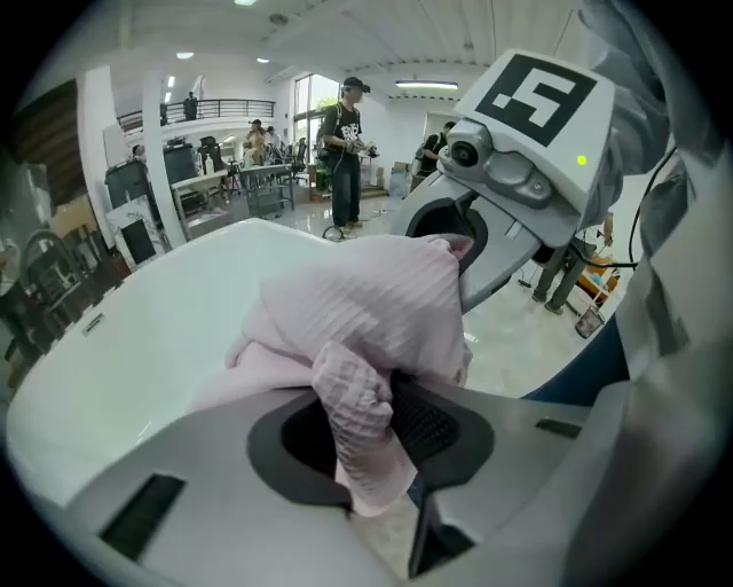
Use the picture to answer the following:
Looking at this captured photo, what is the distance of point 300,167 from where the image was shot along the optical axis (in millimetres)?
3497

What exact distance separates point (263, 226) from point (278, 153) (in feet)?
8.251

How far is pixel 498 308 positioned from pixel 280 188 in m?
3.550

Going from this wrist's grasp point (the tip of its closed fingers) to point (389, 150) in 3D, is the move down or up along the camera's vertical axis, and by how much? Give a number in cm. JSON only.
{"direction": "up", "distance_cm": 415.1}

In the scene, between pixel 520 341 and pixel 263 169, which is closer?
pixel 520 341

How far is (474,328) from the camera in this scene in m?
1.057

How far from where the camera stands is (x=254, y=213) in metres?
2.349

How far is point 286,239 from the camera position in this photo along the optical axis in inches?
21.30

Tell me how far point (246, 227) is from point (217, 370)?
595mm

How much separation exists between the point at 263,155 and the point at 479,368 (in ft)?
11.665

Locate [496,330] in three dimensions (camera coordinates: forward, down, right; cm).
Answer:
(104.7, 27.0, 92.5)

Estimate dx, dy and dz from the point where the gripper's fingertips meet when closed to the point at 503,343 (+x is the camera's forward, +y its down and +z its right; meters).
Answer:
(0.855, 0.288, 0.916)

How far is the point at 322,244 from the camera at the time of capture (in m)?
0.483

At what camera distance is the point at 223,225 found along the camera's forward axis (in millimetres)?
2150

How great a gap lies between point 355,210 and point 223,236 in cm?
200.0

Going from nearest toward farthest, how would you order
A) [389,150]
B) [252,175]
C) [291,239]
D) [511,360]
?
[291,239] → [511,360] → [252,175] → [389,150]

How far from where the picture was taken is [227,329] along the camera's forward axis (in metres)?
0.608

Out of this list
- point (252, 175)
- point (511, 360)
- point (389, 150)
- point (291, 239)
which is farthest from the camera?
point (389, 150)

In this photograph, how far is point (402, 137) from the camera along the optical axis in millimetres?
3764

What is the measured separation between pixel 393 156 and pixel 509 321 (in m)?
5.173

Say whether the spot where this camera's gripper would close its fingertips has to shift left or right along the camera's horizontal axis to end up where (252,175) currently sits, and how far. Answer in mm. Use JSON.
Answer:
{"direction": "left", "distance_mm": 1654}

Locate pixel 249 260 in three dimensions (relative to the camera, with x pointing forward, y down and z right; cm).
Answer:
(60.6, -12.9, -46.9)

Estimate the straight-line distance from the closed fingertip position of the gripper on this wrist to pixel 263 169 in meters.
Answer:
3.001

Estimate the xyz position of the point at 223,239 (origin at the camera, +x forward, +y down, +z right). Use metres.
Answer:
(0.525, -0.203, -0.537)

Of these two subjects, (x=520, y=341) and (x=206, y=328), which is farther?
(x=520, y=341)

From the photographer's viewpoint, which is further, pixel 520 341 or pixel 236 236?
pixel 520 341

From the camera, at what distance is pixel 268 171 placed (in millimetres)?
2043
